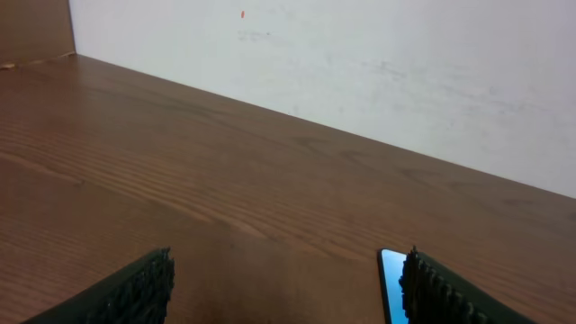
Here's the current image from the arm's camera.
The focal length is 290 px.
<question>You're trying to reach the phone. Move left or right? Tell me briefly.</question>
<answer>Right.</answer>
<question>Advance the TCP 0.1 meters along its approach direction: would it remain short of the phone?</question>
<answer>Yes</answer>
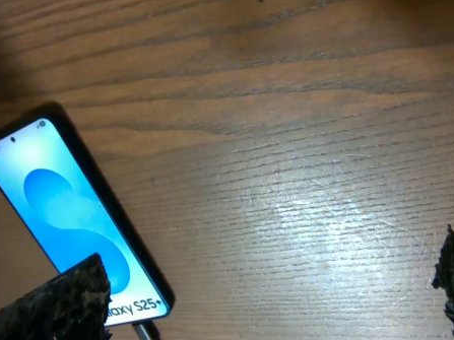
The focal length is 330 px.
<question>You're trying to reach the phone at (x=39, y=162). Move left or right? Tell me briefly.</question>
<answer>Left.</answer>
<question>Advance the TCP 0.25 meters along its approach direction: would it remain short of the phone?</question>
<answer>No</answer>
